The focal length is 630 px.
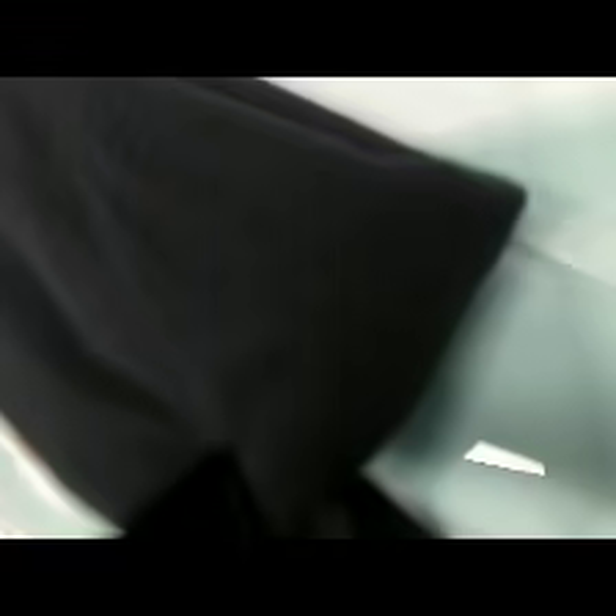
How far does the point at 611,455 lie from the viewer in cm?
13.8
